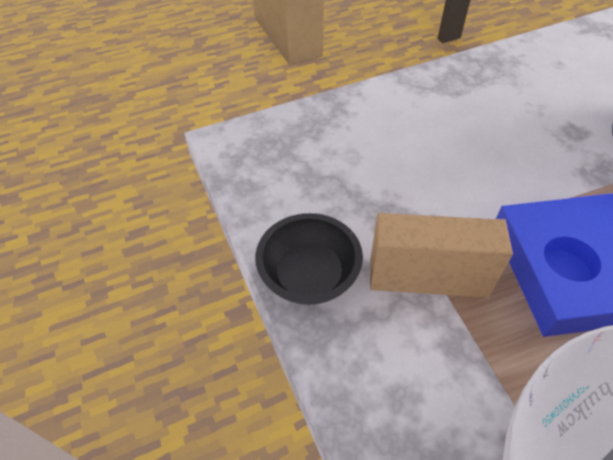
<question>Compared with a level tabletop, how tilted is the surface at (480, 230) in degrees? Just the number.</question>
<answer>0</answer>
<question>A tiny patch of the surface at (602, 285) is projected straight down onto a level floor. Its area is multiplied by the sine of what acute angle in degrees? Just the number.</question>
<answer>90</answer>
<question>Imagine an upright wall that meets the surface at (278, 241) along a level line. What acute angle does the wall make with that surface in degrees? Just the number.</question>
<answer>26</answer>
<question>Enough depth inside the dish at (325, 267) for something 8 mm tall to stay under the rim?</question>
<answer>Yes.</answer>
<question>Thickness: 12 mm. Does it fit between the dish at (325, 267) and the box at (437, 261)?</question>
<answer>No.</answer>
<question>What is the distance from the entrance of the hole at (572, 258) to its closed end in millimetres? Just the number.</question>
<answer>14</answer>
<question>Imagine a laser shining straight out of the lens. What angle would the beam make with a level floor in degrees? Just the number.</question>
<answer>53</answer>
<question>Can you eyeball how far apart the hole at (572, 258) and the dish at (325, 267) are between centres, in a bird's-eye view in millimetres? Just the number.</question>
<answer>155</answer>
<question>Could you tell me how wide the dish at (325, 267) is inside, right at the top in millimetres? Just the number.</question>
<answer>56</answer>
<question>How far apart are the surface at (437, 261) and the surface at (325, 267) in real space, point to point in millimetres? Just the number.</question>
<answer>71</answer>
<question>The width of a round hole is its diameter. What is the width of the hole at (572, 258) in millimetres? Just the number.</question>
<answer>32</answer>
